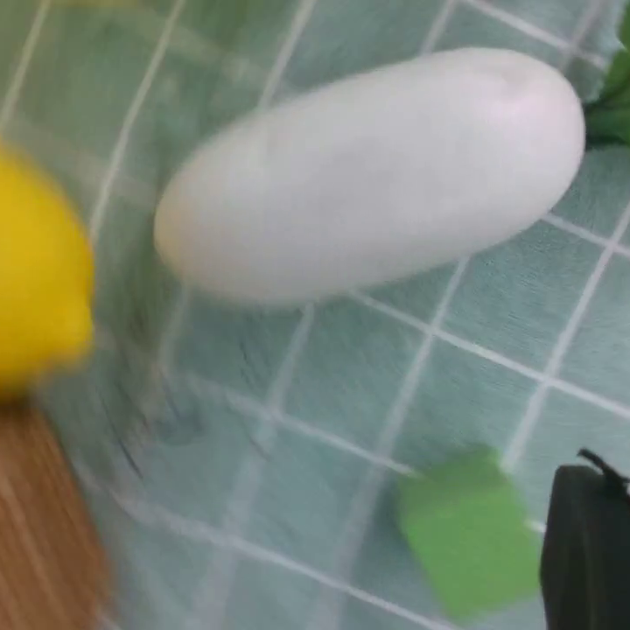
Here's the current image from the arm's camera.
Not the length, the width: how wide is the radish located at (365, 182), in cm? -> 6.0
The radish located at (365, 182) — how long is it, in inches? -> 5.1
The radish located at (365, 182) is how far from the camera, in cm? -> 21.3
